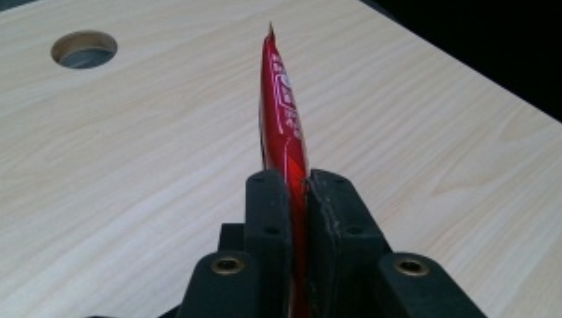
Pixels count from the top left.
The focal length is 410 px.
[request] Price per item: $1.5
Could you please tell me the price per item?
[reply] $1.5 per item
[request] For the point at <278, 177> and the point at <477, 75>, whose distance to the camera is larger?
[reply] point at <477, 75>
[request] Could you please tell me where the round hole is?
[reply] The round hole is in the tabletop, to the left of the red packet.
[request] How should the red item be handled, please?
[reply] Gently, without squeezing or tearing it.
[request] Tell me the distance from the viewpoint to the red sachet at <281, 101>. Give it in millimetres. Number only.
[reply] 113
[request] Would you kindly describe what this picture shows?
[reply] A black gripper is holding a shiny red packet above a pale wood-grain surface.
